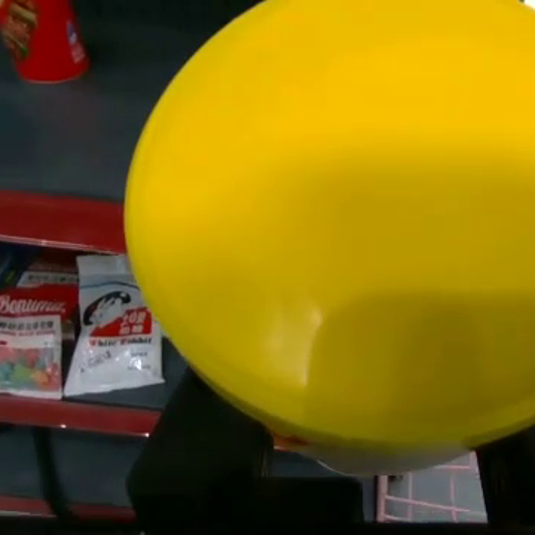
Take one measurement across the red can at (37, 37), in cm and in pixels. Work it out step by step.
Physical size ~ 6.1 cm
Edges: (8, 46), (75, 26)
Apparent size = sqrt((75 - 8)**2 + (46 - 26)**2) = 70 px
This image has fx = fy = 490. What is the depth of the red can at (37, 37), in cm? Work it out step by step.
Depth = focal length * physical size / apparent size = 490 * 6.1 / 70 = 42.7 cm
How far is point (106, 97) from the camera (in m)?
0.46
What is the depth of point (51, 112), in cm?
43.5
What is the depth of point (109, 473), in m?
1.01
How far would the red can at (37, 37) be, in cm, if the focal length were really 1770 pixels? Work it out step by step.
Depth = focal length * physical size / apparent size = 1770 * 6.1 / 70 = 154.2 cm
